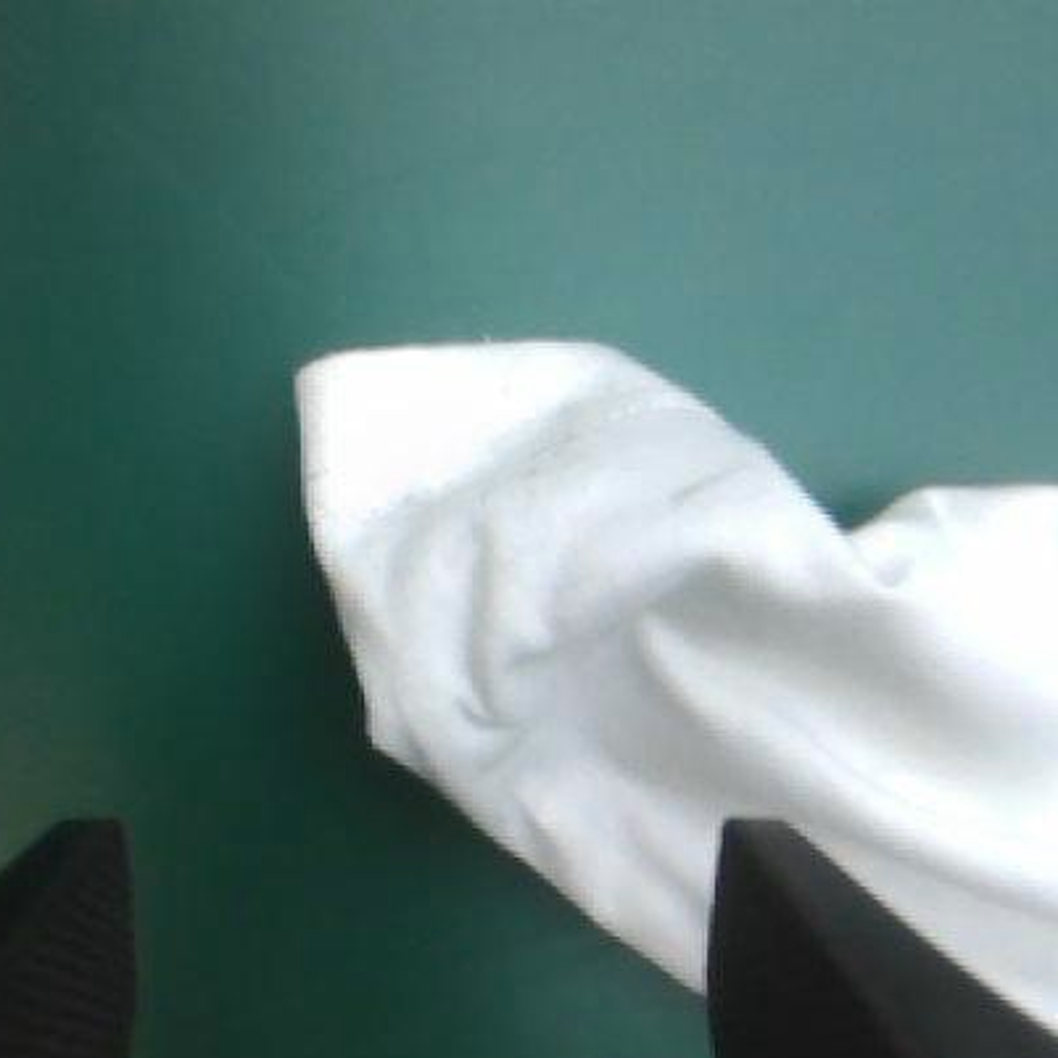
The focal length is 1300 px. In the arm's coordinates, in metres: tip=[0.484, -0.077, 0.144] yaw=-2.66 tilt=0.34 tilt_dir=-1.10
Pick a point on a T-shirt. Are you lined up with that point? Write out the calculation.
T-shirt: at (639, 605)
Spot straight below the gripper: (429, 784)
Offset right in the image: about 0.030 m
Offset up in the image: about 0.024 m
Image right, in the arm's axes = (cos(yaw), sin(yaw)) = (cos(-2.66), sin(-2.66)) = (-0.886, -0.463)
Image up, in the arm's axes = (-sin(yaw), cos(yaw)) = (0.463, -0.886)
Move = offset right * image right + offset up * image up = 0.030 * (-0.886, -0.463) + 0.024 * (0.463, -0.886) = (-0.015, -0.035) m
Goal = tip + move = (0.484, -0.077) + (-0.015, -0.035) = (0.469, -0.112) m
Distance to move = sqrt((-0.015)^2 + (-0.035)^2) = 0.038 m
Lined up (within 0.02 m)? 0.038 >= 0.02, so no
